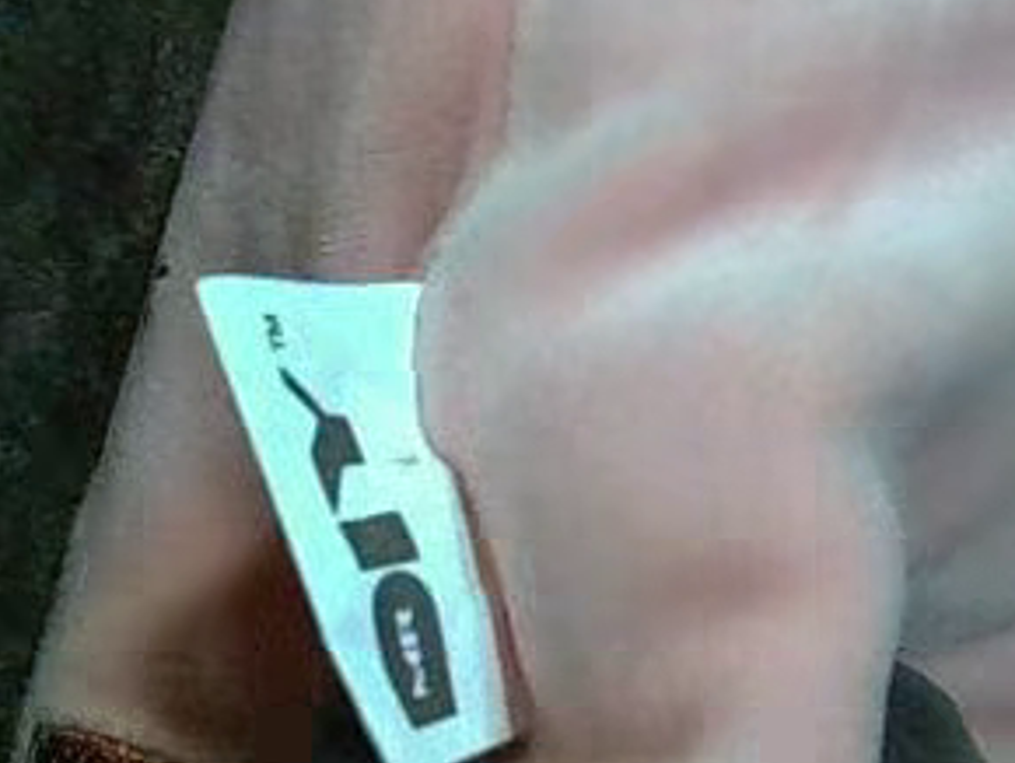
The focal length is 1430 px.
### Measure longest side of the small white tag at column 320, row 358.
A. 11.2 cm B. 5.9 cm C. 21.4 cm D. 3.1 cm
D

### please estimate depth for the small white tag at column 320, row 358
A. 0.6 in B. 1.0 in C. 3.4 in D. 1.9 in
C

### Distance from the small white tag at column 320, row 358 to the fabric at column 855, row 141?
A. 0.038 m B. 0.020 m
A

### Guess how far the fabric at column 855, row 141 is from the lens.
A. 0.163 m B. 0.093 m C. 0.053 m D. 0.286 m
B

